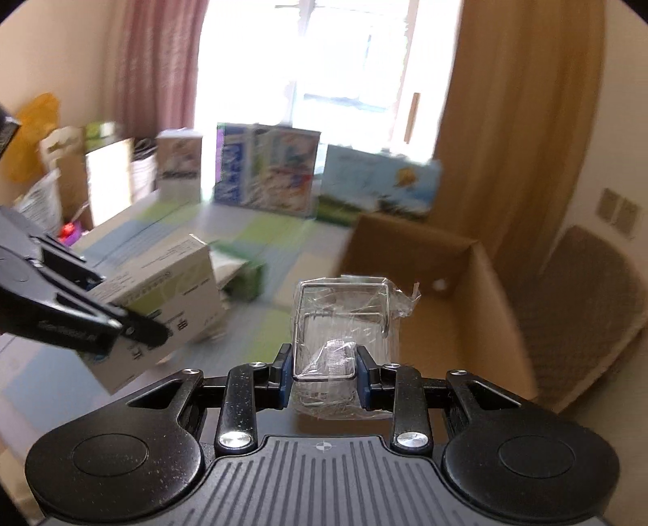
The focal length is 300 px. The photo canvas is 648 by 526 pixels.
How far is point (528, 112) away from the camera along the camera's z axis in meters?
0.585

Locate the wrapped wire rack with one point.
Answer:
(344, 320)

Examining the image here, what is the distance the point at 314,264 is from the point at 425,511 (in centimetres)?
53.9

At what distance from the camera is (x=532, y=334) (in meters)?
0.711

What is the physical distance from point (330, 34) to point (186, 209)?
1.408 m

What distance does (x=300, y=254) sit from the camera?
59.4 cm

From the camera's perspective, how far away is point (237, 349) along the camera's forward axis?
0.372 m

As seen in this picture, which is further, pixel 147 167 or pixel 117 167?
pixel 147 167

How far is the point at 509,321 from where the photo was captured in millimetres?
293

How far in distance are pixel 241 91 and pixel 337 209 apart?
1297 millimetres

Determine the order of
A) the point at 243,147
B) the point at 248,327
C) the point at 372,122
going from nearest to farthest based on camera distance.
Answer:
the point at 248,327 < the point at 243,147 < the point at 372,122

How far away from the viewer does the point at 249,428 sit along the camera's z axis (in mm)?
62

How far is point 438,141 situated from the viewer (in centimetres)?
68.3

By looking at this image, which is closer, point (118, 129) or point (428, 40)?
point (428, 40)

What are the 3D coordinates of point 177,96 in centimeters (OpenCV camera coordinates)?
(-81.4, -102.4, 133.4)

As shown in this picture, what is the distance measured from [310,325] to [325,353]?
1.9 cm

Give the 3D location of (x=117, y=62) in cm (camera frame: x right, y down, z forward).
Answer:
(-131.7, -139.2, 122.5)

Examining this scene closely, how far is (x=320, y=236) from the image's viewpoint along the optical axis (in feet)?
2.185
